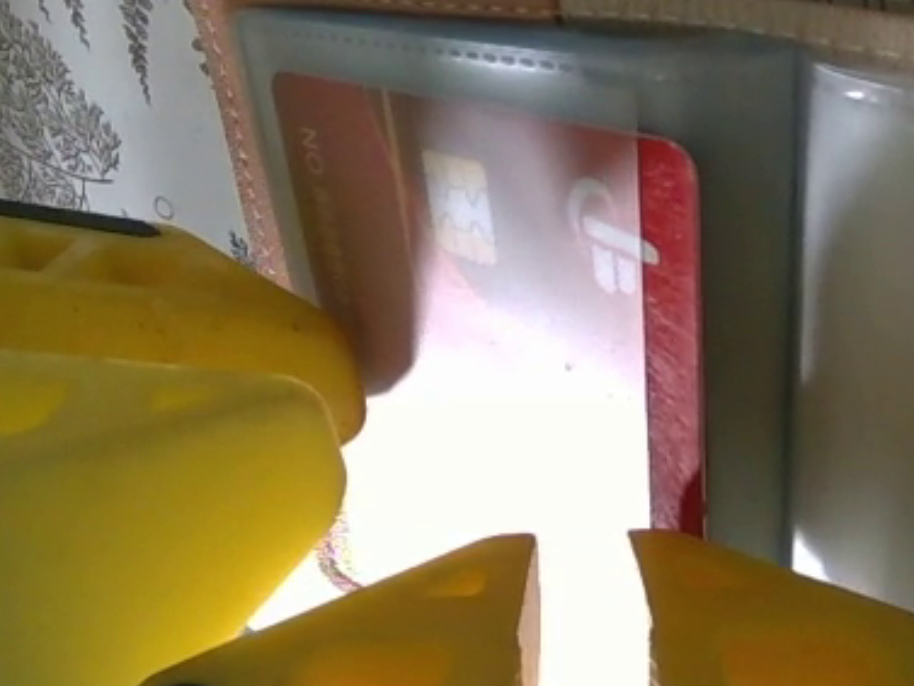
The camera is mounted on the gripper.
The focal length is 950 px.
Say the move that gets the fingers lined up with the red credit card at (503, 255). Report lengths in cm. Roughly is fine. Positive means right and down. (-1, -3)
